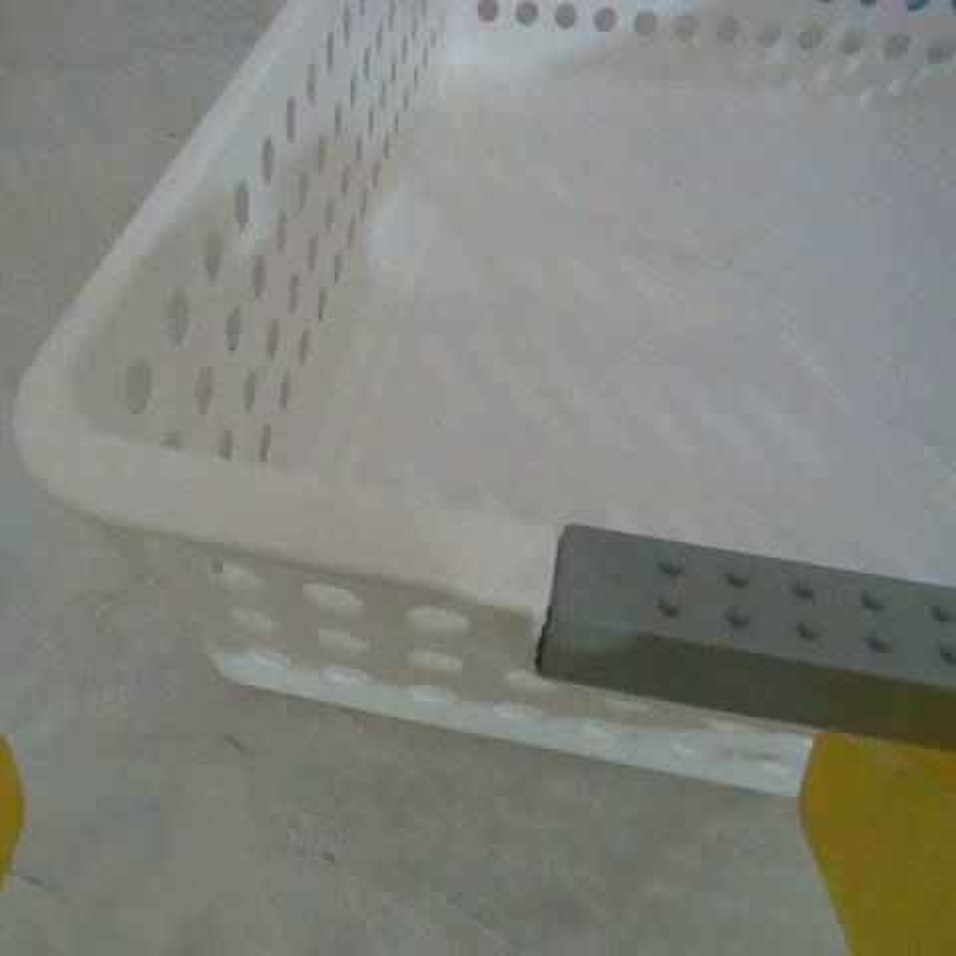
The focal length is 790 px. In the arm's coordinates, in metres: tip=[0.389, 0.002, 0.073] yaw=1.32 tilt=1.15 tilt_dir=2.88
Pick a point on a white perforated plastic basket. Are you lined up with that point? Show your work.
White perforated plastic basket: at (486, 273)
Spot straight below the gripper: (401, 887)
Error right in the picture ≈ 0.025 m
Error up in the picture ≈ 0.162 m
Picture right, in the arm's axes = (cos(yaw), sin(yaw)) = (cos(1.32), sin(1.32)) = (0.248, 0.969)
Picture up, in the arm's axes = (-sin(yaw), cos(yaw)) = (-0.969, 0.248)
Move = error right * picture right + error up * picture up = 0.025 * (0.248, 0.969) + 0.162 * (-0.969, 0.248) = (-0.151, 0.064) m
New position = tip + move = (0.389, 0.002) + (-0.151, 0.064) = (0.238, 0.066) m
Length of the move = sqrt((-0.151)^2 + 0.064^2) = 0.164 m
Lined up (within 0.02 m)? 0.164 >= 0.02, so no
